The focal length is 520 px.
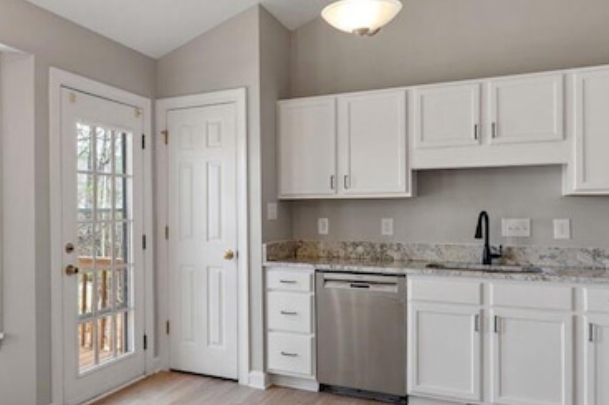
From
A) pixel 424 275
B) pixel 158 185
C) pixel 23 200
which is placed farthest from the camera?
pixel 158 185

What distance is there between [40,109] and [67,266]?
38.3 inches

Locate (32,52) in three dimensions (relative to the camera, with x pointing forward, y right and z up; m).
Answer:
(2.86, -1.57, 0.87)

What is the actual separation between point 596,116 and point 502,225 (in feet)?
2.87

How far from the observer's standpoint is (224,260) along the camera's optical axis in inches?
150

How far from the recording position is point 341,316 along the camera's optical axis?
11.6 feet

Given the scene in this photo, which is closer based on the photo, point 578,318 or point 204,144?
point 578,318

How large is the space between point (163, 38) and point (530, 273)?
9.43 feet

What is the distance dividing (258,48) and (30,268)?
2.13 meters

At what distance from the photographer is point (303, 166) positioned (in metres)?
3.91

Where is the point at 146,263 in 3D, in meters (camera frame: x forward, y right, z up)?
(3.84, -1.21, -0.47)

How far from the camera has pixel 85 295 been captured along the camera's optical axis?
10.8 ft

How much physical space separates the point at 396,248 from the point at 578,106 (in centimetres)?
145

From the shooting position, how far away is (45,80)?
2.95 metres

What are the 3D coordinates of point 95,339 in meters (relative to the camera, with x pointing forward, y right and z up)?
(3.33, -1.41, -0.93)

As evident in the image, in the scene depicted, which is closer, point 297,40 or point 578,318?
point 578,318

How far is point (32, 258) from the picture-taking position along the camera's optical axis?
2839 mm

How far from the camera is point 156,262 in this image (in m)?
3.93

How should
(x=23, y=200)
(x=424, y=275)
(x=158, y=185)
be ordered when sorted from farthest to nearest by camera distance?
1. (x=158, y=185)
2. (x=424, y=275)
3. (x=23, y=200)

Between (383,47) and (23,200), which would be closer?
(23,200)

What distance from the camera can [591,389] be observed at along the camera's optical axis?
303 centimetres

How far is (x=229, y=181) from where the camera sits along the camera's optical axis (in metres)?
3.79

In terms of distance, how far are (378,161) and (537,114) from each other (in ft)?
3.22
